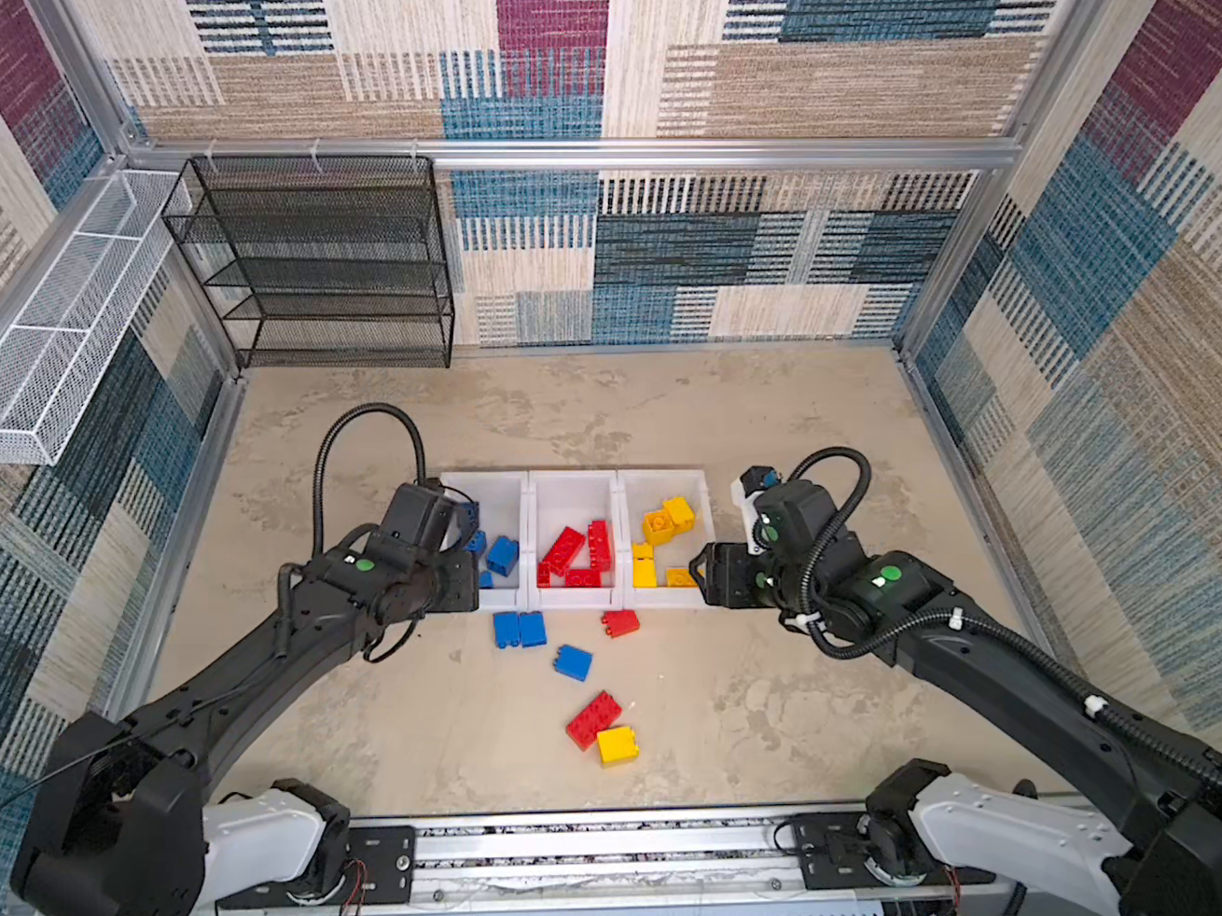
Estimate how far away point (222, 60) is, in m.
0.867
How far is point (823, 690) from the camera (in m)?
0.866
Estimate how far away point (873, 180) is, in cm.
103.0
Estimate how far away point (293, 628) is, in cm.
53.1
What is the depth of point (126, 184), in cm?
91.9
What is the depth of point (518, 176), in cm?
101.4
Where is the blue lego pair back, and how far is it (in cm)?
(524, 630), 89.9 cm
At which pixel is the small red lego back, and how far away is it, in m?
(617, 624), 0.907 m
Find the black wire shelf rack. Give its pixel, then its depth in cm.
(307, 260), 111.5 cm
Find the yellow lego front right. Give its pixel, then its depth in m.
(618, 743), 0.806 m
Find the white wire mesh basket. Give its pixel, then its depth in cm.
(26, 402), 71.3 cm
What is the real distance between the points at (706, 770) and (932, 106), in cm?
89.0
